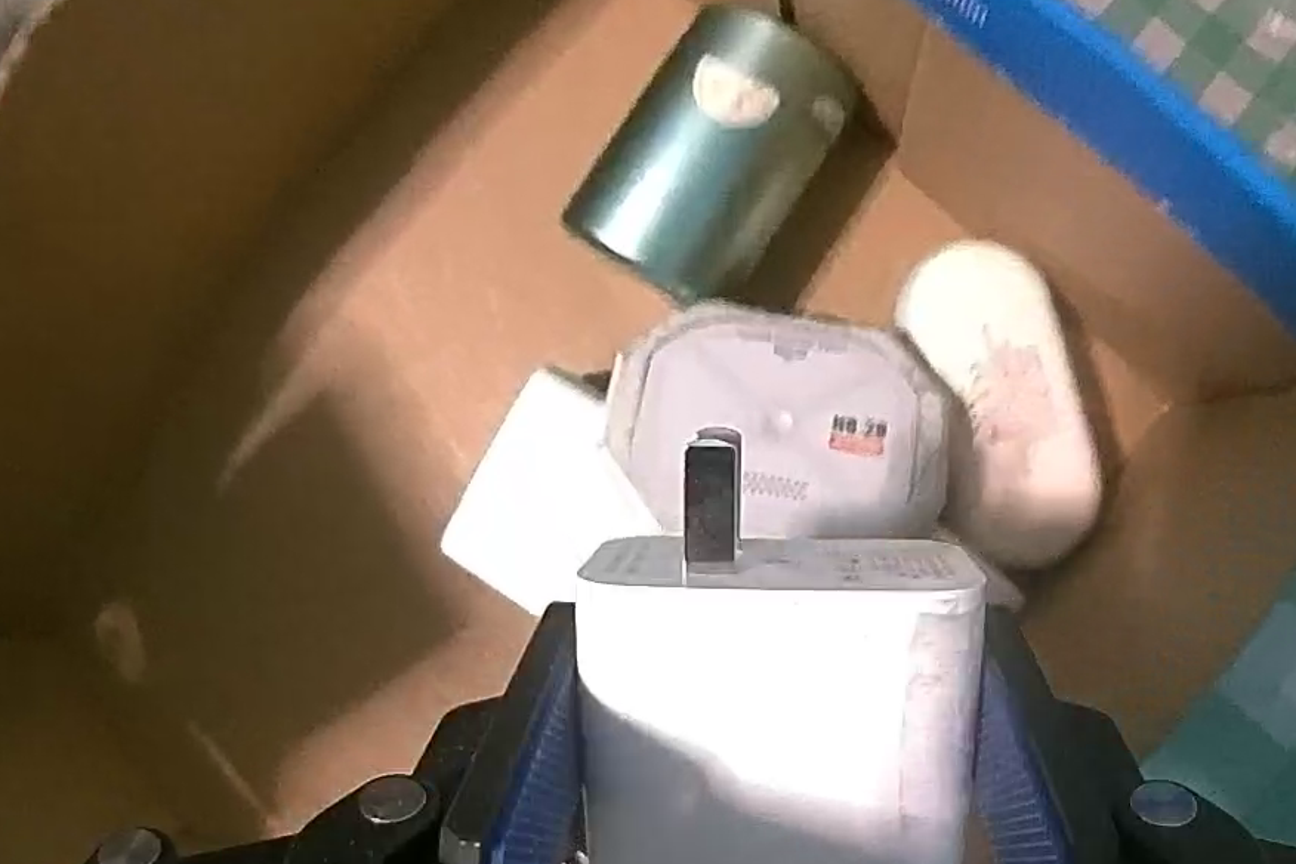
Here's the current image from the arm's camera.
left or right: which way does the box @ (120, 270) go to reach the green tin @ (709, 153)?

right

What should the robot do to move the white charger @ (777, 746) to where the box @ (120, 270) is? Give the distances along the camera's left/right, up/down and forward/back. Answer in centimeters.

16.8 cm to the left, then 7.3 cm up, then 8.8 cm forward

Direction in the image for moving the white charger @ (777, 746) to the green tin @ (709, 153)? Answer up or down.

up

I'm curious, is the green tin @ (709, 153) narrower than 2.5 cm? (Y/N)

N

